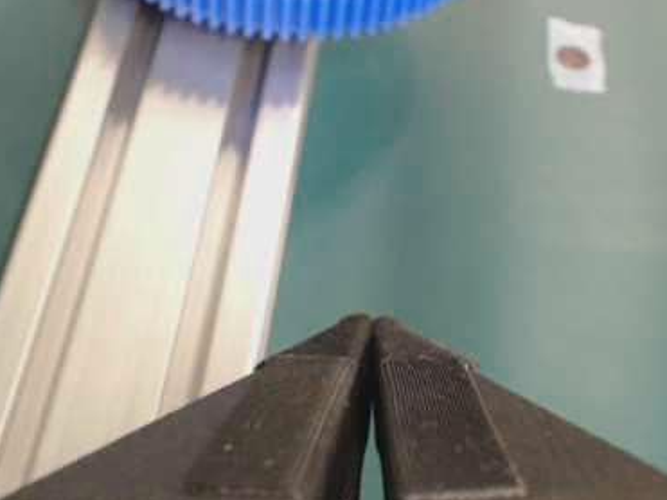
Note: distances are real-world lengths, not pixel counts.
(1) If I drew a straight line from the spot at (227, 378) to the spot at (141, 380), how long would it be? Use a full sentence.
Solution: The spot at (227, 378) and the spot at (141, 380) are 2 cm apart.
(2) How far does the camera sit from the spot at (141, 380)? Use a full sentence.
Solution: In this image, the depth of the spot at (141, 380) is roughly 28 cm.
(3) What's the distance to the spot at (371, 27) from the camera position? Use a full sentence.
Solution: The estimated depth of the spot at (371, 27) from the camera is 33 cm.
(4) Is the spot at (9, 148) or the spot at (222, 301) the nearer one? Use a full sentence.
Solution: Out of the spot at (9, 148) and the spot at (222, 301), closest to the camera is the spot at (222, 301).
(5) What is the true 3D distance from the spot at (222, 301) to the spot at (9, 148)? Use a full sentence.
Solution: The estimated distance from the spot at (9, 148) to the spot at (222, 301) is 9 cm.
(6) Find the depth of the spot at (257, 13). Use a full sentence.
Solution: From where the picture was taken, the spot at (257, 13) is about 32 cm away.
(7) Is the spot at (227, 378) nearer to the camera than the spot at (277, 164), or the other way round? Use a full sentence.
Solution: Of the spot at (227, 378) and the spot at (277, 164), the one nearer the lens is the spot at (227, 378).
